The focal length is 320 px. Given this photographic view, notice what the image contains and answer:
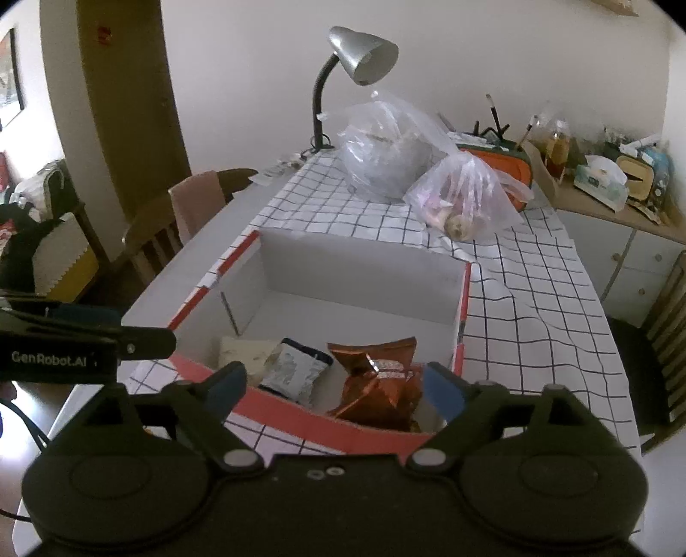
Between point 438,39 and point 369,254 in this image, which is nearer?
point 369,254

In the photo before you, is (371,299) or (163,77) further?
(163,77)

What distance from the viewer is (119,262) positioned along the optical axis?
6.084 ft

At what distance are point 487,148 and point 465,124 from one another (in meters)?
0.409

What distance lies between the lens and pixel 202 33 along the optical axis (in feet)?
2.547

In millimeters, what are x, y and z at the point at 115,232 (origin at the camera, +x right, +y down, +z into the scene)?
(-1542, -407, 1798)

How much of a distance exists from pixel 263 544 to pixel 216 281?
0.345 m

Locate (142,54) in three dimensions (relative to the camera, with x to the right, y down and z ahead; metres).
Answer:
(-1.448, -1.760, 1.533)

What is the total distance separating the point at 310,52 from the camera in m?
0.800

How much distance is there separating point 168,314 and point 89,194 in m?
1.806

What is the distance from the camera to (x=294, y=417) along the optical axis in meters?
0.250

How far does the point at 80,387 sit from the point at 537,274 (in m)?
0.763

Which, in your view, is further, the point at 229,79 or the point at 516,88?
the point at 229,79

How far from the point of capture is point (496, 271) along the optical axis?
487 mm

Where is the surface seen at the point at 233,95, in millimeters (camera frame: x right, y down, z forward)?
(-371, -699, 940)

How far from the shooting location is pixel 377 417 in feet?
0.831

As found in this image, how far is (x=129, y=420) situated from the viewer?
0.061 meters

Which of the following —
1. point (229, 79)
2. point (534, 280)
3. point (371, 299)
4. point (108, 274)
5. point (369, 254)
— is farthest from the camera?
point (108, 274)

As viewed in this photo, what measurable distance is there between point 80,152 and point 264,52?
1459mm

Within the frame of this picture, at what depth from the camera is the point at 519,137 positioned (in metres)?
0.775

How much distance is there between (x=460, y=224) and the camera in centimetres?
53.9

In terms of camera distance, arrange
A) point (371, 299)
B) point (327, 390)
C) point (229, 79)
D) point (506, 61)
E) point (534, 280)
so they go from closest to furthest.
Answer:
point (327, 390) → point (371, 299) → point (534, 280) → point (506, 61) → point (229, 79)

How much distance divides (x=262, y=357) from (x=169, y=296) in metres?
0.253
